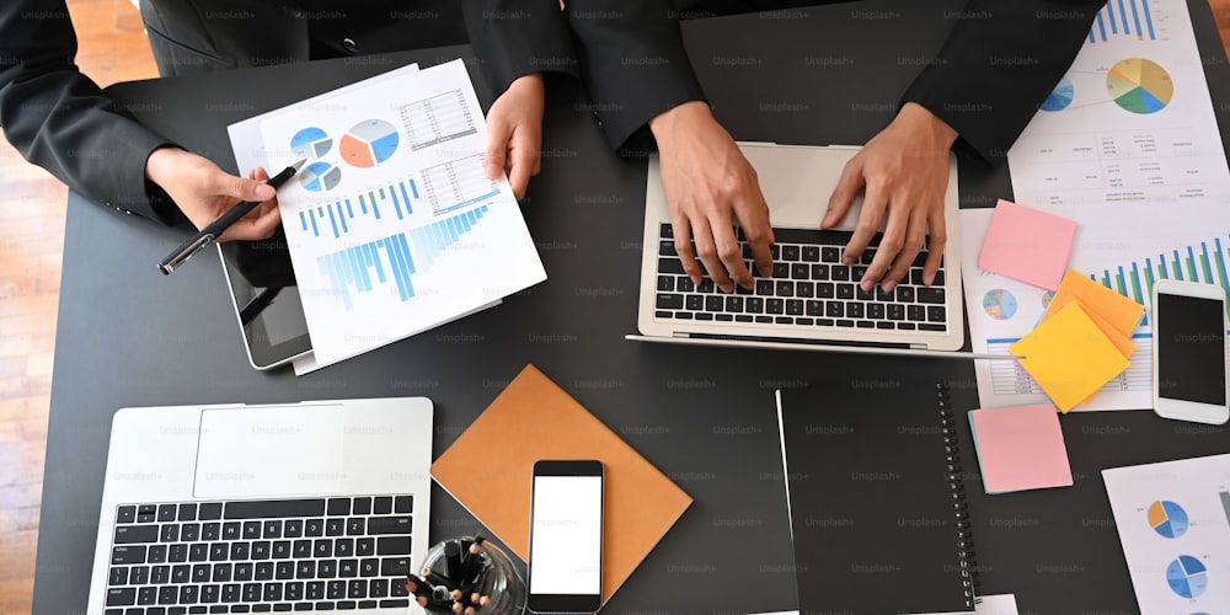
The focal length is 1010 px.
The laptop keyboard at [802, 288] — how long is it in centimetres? 26.8 centimetres
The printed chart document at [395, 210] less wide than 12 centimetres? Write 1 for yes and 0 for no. 0
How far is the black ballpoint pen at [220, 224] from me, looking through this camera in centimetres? 93.4 centimetres
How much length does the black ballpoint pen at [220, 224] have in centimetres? 16.8 centimetres
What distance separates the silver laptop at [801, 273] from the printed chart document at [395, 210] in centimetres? 38.1 centimetres
